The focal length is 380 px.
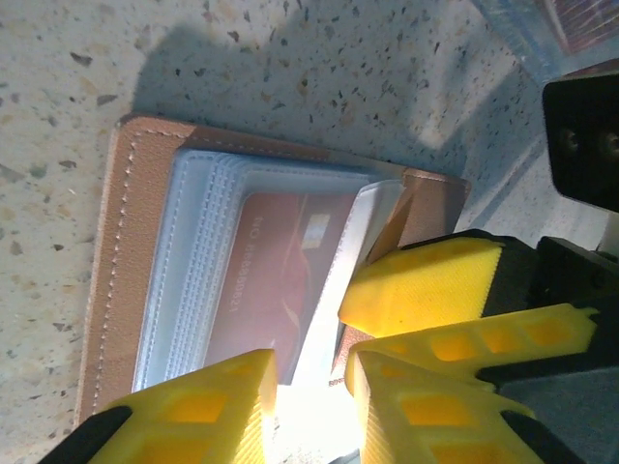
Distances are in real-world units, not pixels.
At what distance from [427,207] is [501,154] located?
66 millimetres

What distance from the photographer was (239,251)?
97mm

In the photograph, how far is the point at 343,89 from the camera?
0.356 ft

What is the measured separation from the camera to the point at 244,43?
0.084 m

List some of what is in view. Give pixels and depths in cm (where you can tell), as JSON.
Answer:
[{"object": "stacked clear sleeves", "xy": [194, 251]}, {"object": "red credit card", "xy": [276, 280], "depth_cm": 11.1}]

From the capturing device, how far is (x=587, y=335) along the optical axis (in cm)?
9.0

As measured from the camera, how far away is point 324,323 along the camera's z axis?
14.2 cm

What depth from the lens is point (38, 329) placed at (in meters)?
0.083

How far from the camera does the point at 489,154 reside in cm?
18.7

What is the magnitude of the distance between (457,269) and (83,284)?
0.120 meters

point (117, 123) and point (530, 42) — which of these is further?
point (530, 42)

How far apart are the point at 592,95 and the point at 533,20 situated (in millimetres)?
63

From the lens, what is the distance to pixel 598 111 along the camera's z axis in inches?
4.42

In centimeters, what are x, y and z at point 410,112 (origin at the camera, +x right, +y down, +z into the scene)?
(3.6, -4.2, 13.3)

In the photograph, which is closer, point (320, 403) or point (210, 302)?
point (210, 302)

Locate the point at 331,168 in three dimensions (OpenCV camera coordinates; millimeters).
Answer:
(6, -18, 111)

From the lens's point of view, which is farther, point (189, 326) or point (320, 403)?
point (320, 403)

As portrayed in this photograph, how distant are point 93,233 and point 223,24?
5.3cm
